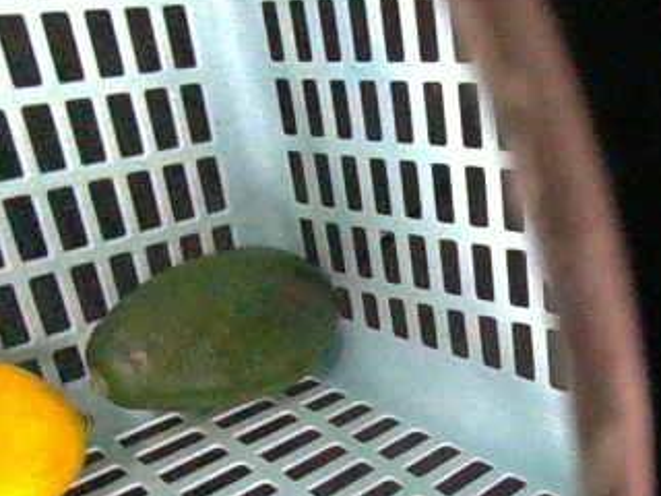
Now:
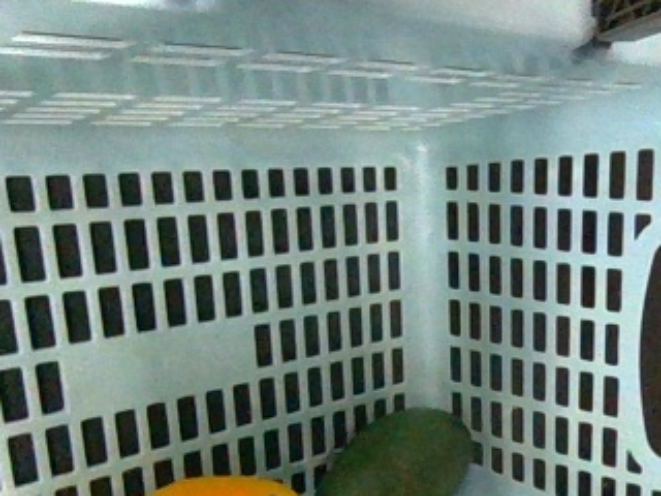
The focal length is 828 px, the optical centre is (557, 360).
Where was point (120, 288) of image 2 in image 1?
out of view
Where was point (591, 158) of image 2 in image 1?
out of view
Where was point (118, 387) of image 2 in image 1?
out of view
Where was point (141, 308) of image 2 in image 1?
out of view
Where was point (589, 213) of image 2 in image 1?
out of view
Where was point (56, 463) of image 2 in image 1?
out of view
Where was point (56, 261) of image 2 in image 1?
out of view
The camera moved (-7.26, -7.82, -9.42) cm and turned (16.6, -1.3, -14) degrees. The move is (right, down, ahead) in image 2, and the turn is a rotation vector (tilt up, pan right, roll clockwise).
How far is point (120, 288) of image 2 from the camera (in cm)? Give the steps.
Match in image 1: out of view, so can't triangulate
Depth ≈ 35.0 cm
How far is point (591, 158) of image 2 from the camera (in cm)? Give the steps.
Match in image 1: out of view, so can't triangulate
Depth ≈ 39.0 cm
